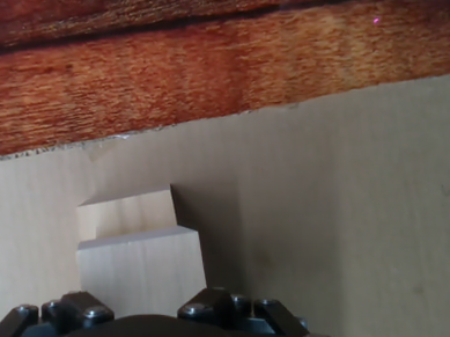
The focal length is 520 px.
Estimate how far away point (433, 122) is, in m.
0.370
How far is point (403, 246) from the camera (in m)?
0.369
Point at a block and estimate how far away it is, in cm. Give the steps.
Location: (117, 215)
Edges: (79, 222), (172, 206)
Apparent span = sqrt((172 - 79)^2 + (222 - 206)^2) = 94 px
Actual span ≈ 5.6 cm
Depth = focal length * actual span / apparent span = 520 * 5.6 / 94 = 31.0 cm
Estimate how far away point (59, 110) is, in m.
0.376
